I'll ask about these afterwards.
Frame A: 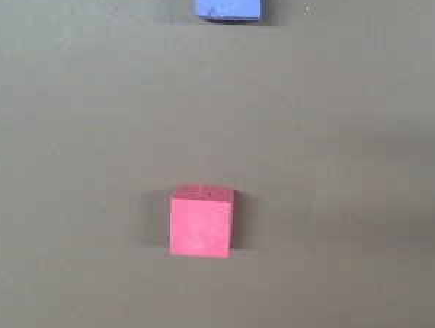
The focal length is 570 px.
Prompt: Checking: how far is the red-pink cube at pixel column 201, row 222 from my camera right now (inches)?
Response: 22.6

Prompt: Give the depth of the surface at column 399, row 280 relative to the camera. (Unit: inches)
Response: 24.8

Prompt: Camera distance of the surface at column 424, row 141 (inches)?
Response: 23.5

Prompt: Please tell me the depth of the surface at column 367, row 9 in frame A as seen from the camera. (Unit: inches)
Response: 22.7

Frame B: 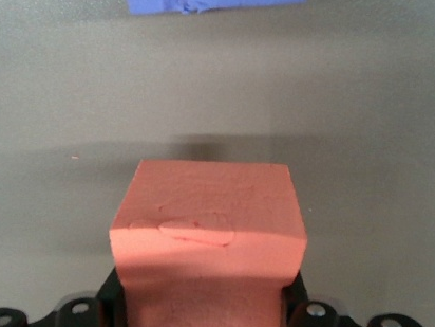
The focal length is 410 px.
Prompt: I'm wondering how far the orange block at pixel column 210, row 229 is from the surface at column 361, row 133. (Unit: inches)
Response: 5.1

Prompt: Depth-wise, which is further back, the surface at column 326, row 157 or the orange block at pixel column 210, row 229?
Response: surface at column 326, row 157

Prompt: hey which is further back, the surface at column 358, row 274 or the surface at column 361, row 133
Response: surface at column 358, row 274

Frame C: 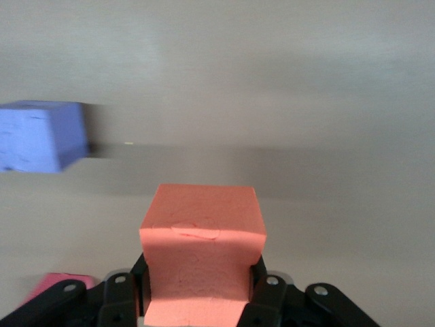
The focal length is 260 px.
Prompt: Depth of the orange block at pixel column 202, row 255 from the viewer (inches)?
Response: 5.0

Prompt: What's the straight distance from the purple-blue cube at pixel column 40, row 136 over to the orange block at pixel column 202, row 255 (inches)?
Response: 7.7

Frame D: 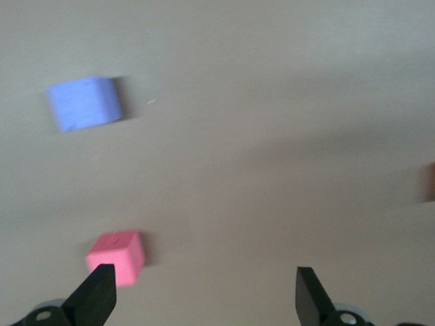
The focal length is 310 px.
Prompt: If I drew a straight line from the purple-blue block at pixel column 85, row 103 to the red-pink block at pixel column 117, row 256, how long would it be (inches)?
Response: 8.6

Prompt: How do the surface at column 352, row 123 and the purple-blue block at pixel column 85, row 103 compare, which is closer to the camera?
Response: purple-blue block at pixel column 85, row 103

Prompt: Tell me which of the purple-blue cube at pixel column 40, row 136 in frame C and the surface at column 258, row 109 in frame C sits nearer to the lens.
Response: purple-blue cube at pixel column 40, row 136 in frame C

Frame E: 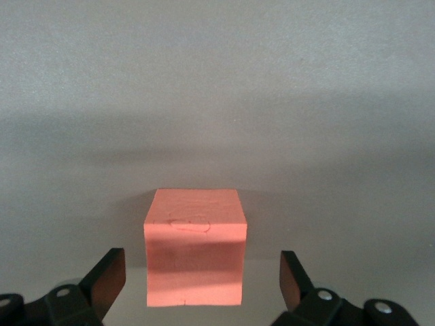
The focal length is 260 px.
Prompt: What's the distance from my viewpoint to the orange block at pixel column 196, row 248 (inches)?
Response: 6.1

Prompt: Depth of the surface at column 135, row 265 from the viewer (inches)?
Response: 8.7

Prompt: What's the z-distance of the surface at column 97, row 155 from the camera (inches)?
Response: 7.6

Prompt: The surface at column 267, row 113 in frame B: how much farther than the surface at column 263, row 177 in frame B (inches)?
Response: 2.1

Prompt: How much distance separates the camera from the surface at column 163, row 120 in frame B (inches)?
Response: 8.4

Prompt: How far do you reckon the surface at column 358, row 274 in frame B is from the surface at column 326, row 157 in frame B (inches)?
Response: 3.4

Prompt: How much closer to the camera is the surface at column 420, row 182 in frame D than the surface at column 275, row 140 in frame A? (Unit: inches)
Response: 5.1

